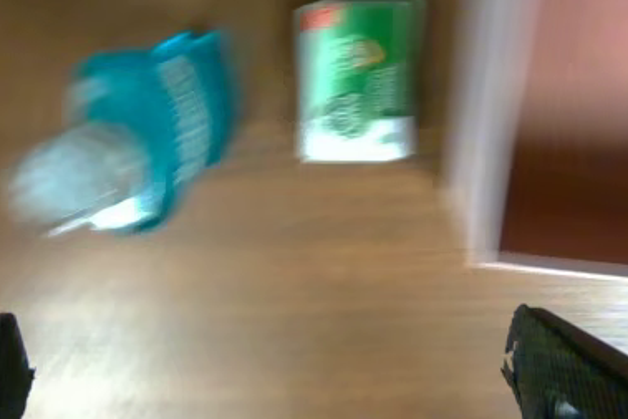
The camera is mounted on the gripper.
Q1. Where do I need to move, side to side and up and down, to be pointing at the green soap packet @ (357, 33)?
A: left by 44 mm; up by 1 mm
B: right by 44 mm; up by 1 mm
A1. B: right by 44 mm; up by 1 mm

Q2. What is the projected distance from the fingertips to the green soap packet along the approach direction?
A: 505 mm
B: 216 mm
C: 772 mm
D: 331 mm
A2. B: 216 mm

